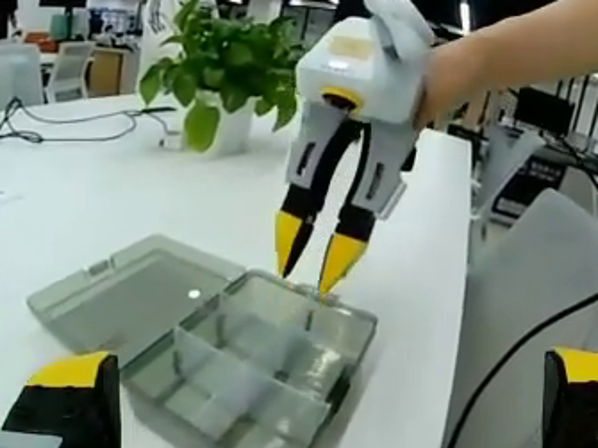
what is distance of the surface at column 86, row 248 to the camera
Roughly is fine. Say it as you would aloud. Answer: three hundred sixty-six millimetres
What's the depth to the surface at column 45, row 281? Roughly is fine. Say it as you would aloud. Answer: three hundred three millimetres
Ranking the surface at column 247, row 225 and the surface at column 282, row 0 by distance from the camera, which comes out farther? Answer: the surface at column 282, row 0
